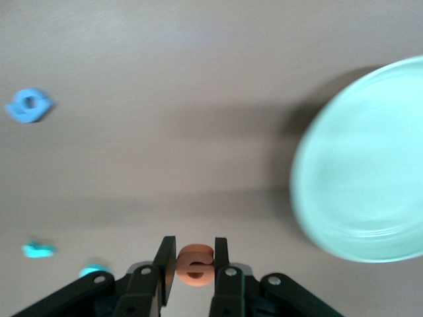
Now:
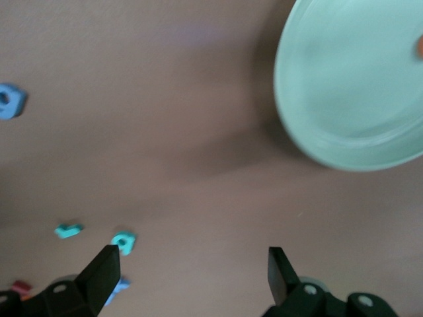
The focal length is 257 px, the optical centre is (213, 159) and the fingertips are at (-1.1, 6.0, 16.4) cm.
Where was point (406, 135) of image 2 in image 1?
[400, 235]
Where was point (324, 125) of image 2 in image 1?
[331, 210]
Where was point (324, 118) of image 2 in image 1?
[333, 203]
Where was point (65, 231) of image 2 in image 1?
[34, 250]
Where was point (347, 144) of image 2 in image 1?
[347, 232]
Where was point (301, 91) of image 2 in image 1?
[318, 172]
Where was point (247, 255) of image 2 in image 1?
out of view
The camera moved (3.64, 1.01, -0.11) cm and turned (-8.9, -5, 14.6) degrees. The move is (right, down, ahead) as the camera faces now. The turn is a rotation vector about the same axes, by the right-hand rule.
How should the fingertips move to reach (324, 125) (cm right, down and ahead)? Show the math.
In image 1: (331, 210)
Lens distortion: small
Corrected for the turn = (331, 210) rotated by (8.9, 5, -14.6) degrees = (362, 136)
Shift in x = 362 - 324 = 38 px
Pixels from centre = 362 - 213 = 149 px
Depth = (focal length * move right - pixels from centre * move ahead) / shift = (257 * 3.64 - 149 * (-0.11)) / 38 = (935.48 - (-16.39)) / 38 = 951.87 / 38 = 25.0 cm
Right of the camera ~ 11.0 cm
Down from the camera ~ -3.3 cm
Offset = (right, down, depth) - fingertips = (11.0, -3.3, 25.0) - (-1.1, 6.0, 16.4) = (12.1, -9.3, 8.6) cm
Between the fingers? no
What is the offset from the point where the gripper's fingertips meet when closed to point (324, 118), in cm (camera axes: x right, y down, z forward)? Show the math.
In image 1: (333, 203)
Lens distortion: small
Corrected for the turn = (333, 203) rotated by (8.9, 5, -14.6) degrees = (363, 128)
Shift in x = 363 - 324 = 39 px
Pixels from centre = 363 - 213 = 150 px
Depth = (focal length * move right - pixels from centre * move ahead) / shift = (257 * 3.64 - 150 * (-0.11)) / 39 = (935.48 - (-16.5)) / 39 = 951.98 / 39 = 24.4 cm
Right of the camera = (x - centre x) * depth / focal length = (324 - 213) * 24.4 / 257 = 10.5 cm
Down from the camera = (y - centre y) * depth / focal length = (118 - 159) * 24.4 / 257 = -3.9 cm
Offset = (right, down, depth) - fingertips = (10.5, -3.9, 24.4) - (-1.1, 6.0, 16.4) = (11.6, -9.9, 8.0) cm
Between the fingers? no
